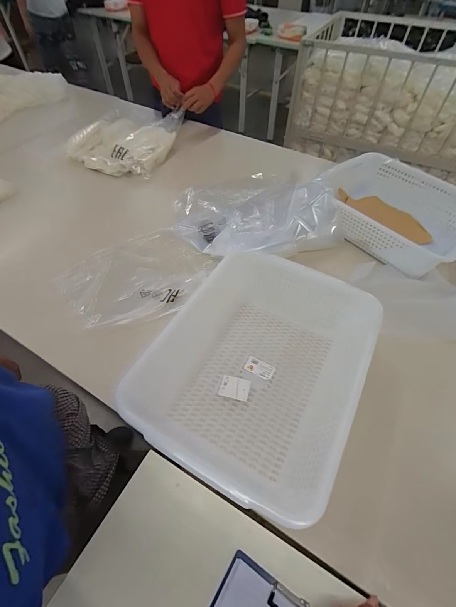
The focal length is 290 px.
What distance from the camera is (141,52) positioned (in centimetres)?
108.5

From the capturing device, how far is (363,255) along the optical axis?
833 mm

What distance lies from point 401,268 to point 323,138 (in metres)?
1.135

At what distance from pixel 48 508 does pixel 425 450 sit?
2.154 feet

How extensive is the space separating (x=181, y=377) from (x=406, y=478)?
47.9 centimetres

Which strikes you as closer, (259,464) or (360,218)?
(259,464)

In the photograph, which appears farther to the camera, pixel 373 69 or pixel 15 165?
pixel 373 69

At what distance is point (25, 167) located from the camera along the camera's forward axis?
1.092 meters

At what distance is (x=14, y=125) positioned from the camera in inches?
44.78

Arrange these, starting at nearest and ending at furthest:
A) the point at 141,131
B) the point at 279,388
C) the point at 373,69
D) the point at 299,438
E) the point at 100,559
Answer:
the point at 100,559 < the point at 299,438 < the point at 279,388 < the point at 141,131 < the point at 373,69

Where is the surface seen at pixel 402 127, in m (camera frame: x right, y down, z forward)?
(0.837, -0.846, 1.400)

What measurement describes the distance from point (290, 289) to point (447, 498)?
478mm

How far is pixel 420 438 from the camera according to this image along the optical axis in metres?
0.604

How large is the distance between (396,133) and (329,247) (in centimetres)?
100.8

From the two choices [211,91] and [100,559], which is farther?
[211,91]

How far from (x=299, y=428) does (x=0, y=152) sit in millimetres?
1390

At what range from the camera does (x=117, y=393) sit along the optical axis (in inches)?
19.30

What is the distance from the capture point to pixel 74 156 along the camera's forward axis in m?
1.045

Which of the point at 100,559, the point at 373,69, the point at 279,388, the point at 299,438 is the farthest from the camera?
the point at 373,69

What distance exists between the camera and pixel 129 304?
0.726 meters

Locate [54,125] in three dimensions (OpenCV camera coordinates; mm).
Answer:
(-689, -710, 1160)

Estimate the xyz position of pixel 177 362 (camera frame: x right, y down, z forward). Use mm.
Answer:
(-106, 124, 612)

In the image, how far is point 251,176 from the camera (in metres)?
1.051
